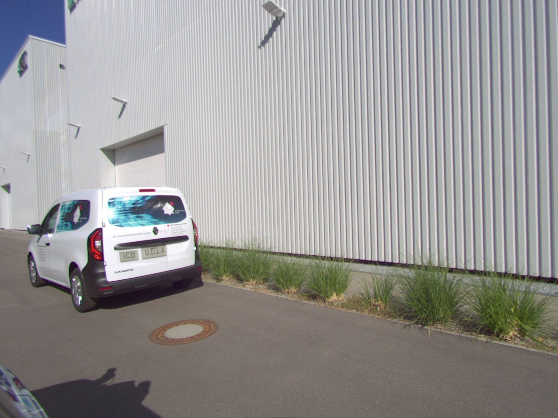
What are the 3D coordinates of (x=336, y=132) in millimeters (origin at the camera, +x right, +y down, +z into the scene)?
(1258, -1622, 7610)

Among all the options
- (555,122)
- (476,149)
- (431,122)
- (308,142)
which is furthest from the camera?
(308,142)

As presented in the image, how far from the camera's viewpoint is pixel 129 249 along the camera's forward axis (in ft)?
16.3

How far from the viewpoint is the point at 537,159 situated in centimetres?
518

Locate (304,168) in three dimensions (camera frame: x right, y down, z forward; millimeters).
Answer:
(616, -930, 8228)

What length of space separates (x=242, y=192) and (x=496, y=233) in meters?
6.30

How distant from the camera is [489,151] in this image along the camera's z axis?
555cm

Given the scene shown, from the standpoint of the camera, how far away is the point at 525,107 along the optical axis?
5235 millimetres

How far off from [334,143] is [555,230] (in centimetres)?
420

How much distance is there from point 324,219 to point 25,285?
6483 mm

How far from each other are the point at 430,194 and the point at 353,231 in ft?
5.79

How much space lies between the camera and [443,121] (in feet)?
19.8

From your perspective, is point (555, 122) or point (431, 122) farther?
point (431, 122)

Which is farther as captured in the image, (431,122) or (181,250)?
(431,122)

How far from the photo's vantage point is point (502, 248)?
5.48m

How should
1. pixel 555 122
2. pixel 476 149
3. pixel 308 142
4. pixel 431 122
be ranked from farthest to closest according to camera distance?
pixel 308 142 > pixel 431 122 > pixel 476 149 > pixel 555 122

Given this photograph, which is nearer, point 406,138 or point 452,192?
point 452,192

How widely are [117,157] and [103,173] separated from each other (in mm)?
1035

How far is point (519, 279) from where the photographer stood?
5.39 metres

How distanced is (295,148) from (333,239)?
234cm

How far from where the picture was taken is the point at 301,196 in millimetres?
8350

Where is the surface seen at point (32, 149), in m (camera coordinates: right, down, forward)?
(-18.62, -4.35, 26.67)

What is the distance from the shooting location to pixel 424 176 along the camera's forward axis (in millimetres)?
6284
